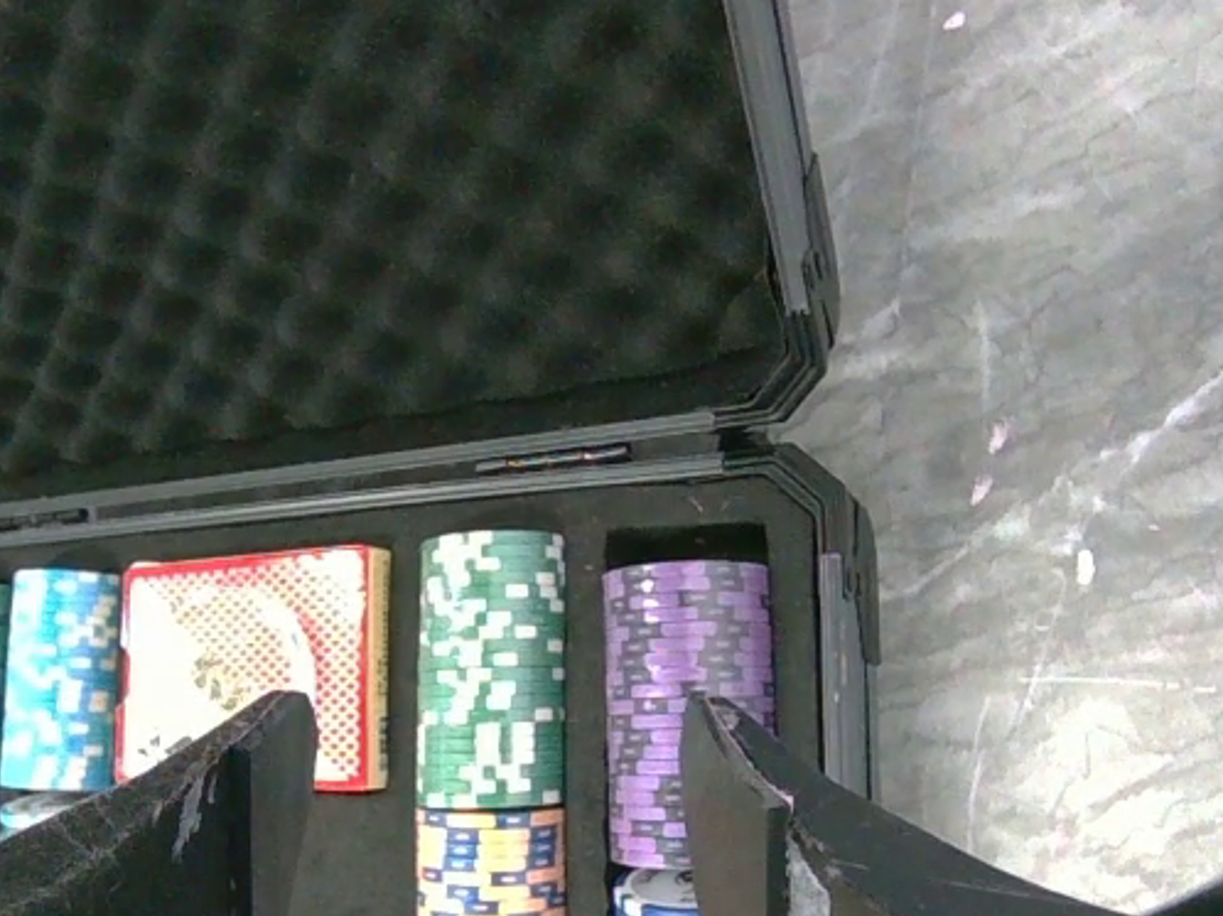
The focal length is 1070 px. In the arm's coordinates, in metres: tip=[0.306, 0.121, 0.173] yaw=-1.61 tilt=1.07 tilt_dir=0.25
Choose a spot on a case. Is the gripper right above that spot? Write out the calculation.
Case: pixel (246, 276)
Spot straight below the gripper: (794, 722)
Gap right in the image ≈ -0.124 m
Gap up in the image ≈ 0.119 m
Image right, in the arm's axes = (cos(yaw), sin(yaw)) = (cos(-1.61), sin(-1.61)) = (-0.039, -0.999)
Image up, in the arm's axes = (-sin(yaw), cos(yaw)) = (0.999, -0.039)
Move = gap right × image right + gap up × image up = -0.124 × (-0.039, -0.999) + 0.119 × (0.999, -0.039) = (0.124, 0.119) m
Target = tip + move = (0.306, 0.121) + (0.124, 0.119) = (0.430, 0.240) m
Distance to move = √(0.124² + 0.119²) = 0.172 m
Lined up (within 0.02 m)? 0.172 ≥ 0.02, so no
